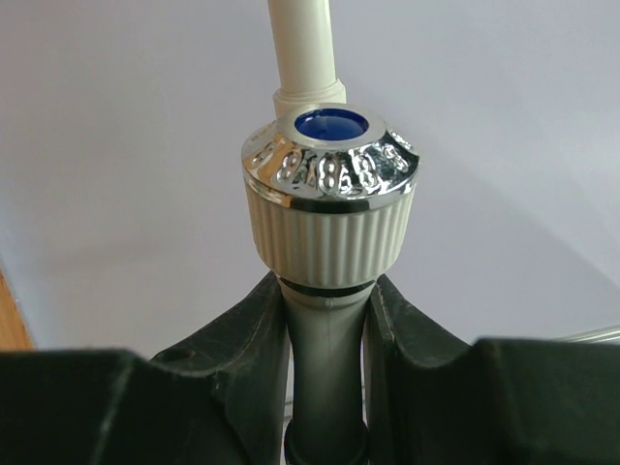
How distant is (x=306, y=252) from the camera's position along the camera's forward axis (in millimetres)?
95

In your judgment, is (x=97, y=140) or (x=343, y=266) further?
(x=97, y=140)

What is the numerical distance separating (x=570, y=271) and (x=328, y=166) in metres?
0.665

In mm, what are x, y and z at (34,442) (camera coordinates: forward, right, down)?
(31, -20, 15)

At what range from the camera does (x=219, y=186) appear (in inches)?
21.25

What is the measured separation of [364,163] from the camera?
8.8 centimetres

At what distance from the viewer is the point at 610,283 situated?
0.629 meters

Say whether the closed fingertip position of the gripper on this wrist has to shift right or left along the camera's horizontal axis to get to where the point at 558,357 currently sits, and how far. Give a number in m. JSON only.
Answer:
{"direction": "right", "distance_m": 0.021}

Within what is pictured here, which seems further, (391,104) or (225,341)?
(391,104)

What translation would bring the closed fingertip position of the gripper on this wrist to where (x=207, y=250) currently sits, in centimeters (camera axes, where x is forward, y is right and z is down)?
(41.2, -13.6, 0.7)

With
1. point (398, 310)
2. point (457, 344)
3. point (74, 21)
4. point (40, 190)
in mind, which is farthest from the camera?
point (40, 190)

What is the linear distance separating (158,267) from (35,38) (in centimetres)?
30.1

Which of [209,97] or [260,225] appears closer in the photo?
[260,225]

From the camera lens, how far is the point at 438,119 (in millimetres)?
538

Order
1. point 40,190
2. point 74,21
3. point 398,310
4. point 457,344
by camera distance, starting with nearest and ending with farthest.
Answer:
1. point 457,344
2. point 398,310
3. point 74,21
4. point 40,190

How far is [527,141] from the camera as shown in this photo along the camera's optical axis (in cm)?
55.7

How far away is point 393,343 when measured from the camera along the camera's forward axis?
8.3cm

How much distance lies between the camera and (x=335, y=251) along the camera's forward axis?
0.094 m

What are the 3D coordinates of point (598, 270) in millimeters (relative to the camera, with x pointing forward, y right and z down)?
(621, 446, 59)

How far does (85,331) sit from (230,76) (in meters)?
0.395

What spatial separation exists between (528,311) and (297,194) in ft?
2.148

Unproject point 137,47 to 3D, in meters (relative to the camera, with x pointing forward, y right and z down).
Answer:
(0.487, -0.201, -0.215)

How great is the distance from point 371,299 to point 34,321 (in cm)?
59.6

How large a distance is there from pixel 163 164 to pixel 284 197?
1.574 feet

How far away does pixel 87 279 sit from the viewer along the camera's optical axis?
22.01 inches

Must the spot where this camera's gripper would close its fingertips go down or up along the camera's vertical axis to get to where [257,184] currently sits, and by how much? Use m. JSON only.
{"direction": "up", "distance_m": 0.028}

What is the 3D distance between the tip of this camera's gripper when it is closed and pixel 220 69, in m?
0.425
